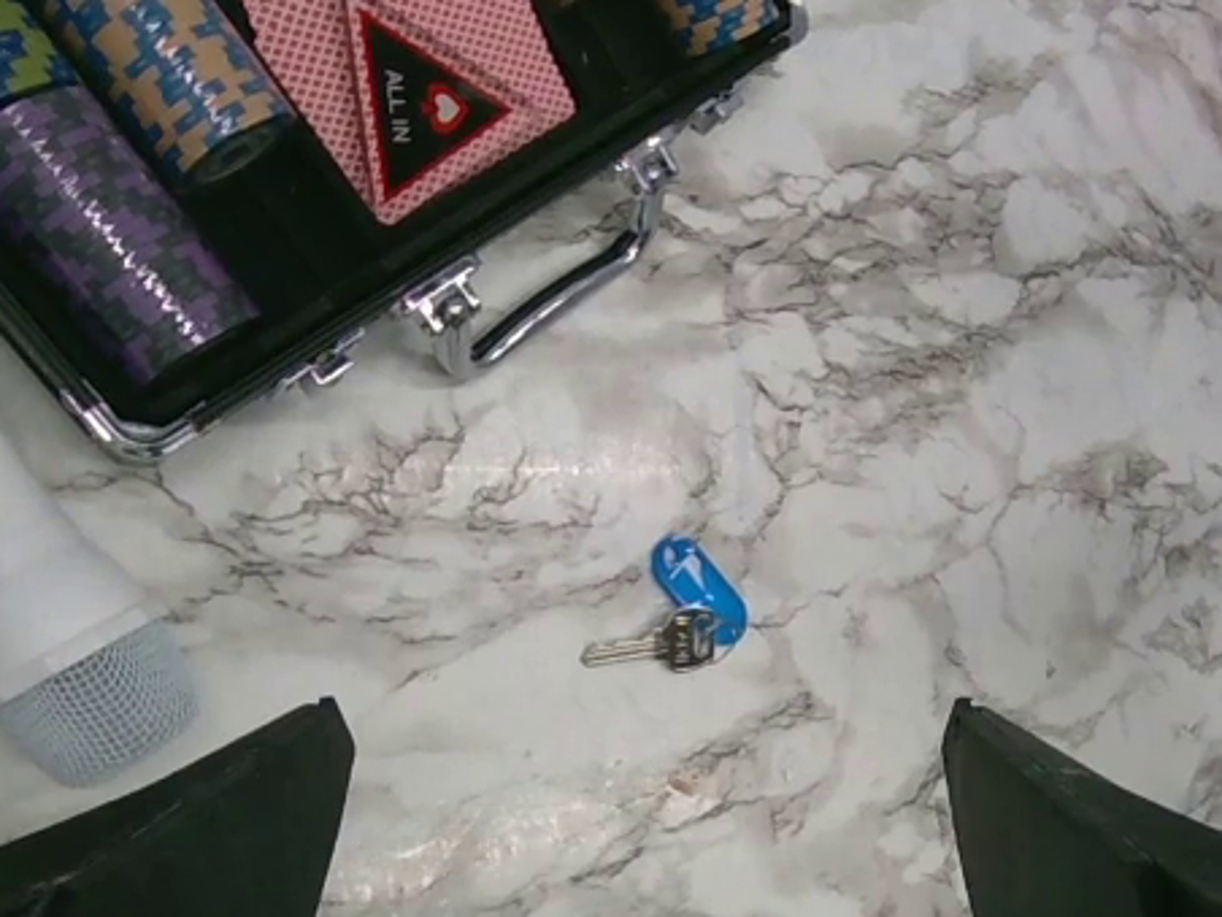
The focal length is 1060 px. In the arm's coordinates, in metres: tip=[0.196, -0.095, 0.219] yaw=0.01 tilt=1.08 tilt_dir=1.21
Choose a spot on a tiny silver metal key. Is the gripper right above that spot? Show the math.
Tiny silver metal key: at (631, 650)
Where the gripper would land: (284, 711)
Offset right in the picture ~ 0.121 m
Offset up in the picture ~ 0.021 m
Picture right, in the arm's axes = (cos(yaw), sin(yaw)) = (cos(0.01), sin(0.01)) = (1.000, 0.010)
Picture up, in the arm's axes = (-sin(yaw), cos(yaw)) = (-0.010, 1.000)
Move = offset right * picture right + offset up * picture up = 0.121 * (1.000, 0.010) + 0.021 * (-0.010, 1.000) = (0.121, 0.022) m
Target = tip + move = (0.196, -0.095) + (0.121, 0.022) = (0.317, -0.073) m
Distance to move = sqrt(0.121**2 + 0.022**2) = 0.123 m
Lined up (within 0.02 m)? 0.123 >= 0.02, so no
